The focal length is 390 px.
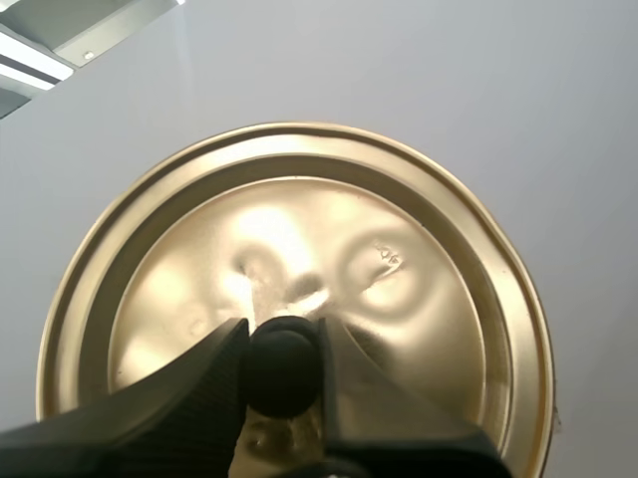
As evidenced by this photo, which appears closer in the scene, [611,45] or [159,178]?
[159,178]

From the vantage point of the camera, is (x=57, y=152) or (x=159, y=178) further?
(x=57, y=152)

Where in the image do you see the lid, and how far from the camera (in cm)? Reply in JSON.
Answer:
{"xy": [300, 259], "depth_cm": 14.1}

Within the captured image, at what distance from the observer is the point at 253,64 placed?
0.285m

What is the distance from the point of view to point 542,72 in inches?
10.25

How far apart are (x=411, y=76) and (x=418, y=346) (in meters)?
0.205

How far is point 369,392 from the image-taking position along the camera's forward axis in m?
0.074

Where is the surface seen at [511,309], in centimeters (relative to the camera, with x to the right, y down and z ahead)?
(6.2, 2.4, 12.9)

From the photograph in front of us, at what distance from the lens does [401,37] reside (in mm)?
277

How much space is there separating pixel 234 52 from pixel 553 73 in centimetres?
22.6

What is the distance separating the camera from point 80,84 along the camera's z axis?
298 mm

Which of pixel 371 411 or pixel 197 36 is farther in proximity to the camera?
pixel 197 36

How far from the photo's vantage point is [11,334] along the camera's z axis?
27.9 centimetres

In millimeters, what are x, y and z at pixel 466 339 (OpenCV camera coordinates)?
(50, 36, 137)

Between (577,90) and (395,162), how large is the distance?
201 mm

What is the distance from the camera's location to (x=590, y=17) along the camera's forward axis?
0.862ft

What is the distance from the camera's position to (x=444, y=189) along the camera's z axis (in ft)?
0.438
